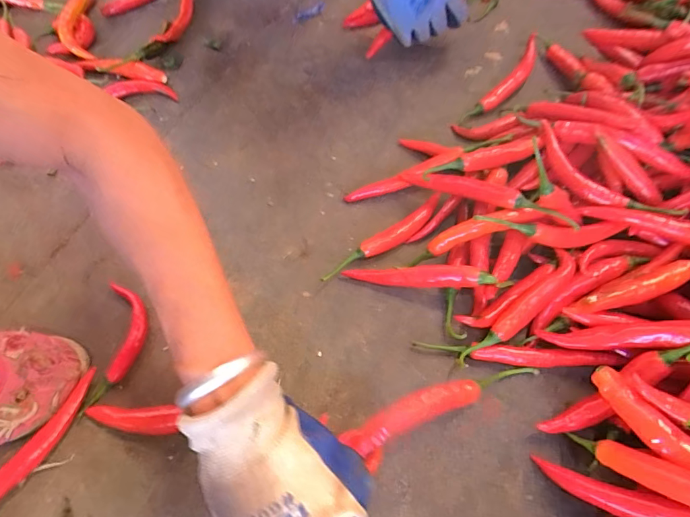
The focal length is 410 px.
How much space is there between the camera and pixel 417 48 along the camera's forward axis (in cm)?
53.3

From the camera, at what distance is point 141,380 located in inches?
14.45

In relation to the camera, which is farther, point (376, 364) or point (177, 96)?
point (177, 96)

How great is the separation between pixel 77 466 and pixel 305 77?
18.90 inches

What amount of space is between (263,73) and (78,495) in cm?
49.2

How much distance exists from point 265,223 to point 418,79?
0.903 ft

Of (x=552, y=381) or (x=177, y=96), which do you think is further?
(x=177, y=96)

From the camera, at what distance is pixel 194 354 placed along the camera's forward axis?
0.24 meters

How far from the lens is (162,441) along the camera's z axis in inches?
13.31

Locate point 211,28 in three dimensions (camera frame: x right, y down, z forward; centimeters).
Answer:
(-18.8, -32.6, 58.3)

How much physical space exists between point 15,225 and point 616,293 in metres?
0.59

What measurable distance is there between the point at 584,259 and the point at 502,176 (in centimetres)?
10.8

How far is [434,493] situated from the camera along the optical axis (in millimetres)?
316

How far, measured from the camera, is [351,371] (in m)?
0.36

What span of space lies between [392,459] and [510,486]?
0.299 ft

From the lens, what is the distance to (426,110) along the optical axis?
497 mm

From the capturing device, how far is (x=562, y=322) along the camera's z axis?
1.165 feet

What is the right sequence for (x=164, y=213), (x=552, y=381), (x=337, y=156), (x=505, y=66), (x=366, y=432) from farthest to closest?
1. (x=505, y=66)
2. (x=337, y=156)
3. (x=552, y=381)
4. (x=366, y=432)
5. (x=164, y=213)

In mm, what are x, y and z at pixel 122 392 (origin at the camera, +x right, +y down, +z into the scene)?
(-196, 118, 362)

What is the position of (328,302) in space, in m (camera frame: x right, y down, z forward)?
(-0.016, 0.042, 0.390)

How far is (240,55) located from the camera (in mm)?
558

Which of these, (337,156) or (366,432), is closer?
(366,432)

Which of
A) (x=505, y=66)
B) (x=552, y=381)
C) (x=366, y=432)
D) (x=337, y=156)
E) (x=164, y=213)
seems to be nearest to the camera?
(x=164, y=213)
